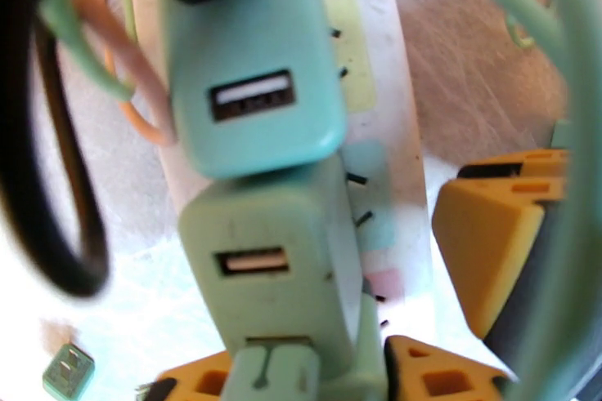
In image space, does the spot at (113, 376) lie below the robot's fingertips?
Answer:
yes
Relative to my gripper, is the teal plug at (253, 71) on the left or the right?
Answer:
left
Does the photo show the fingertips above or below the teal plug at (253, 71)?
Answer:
below
